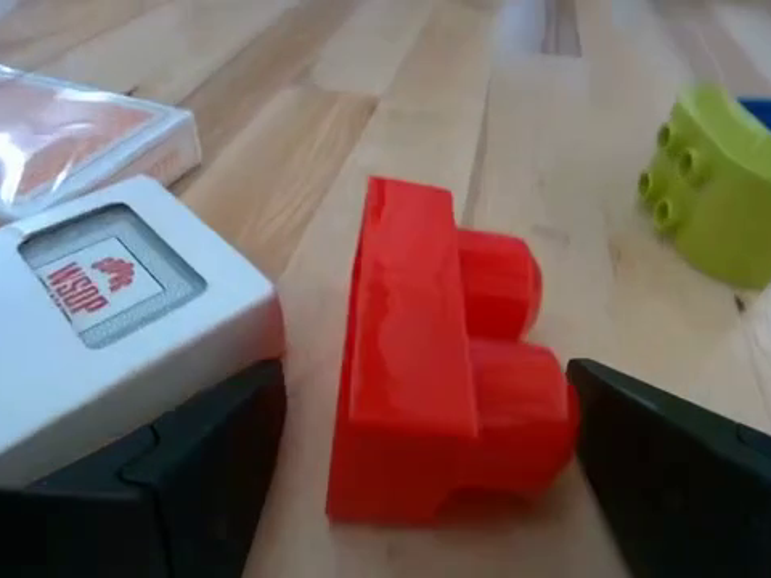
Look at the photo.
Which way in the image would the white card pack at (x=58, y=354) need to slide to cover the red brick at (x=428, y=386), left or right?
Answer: right
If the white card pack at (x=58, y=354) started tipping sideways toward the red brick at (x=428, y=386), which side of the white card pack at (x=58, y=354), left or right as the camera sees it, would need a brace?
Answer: right
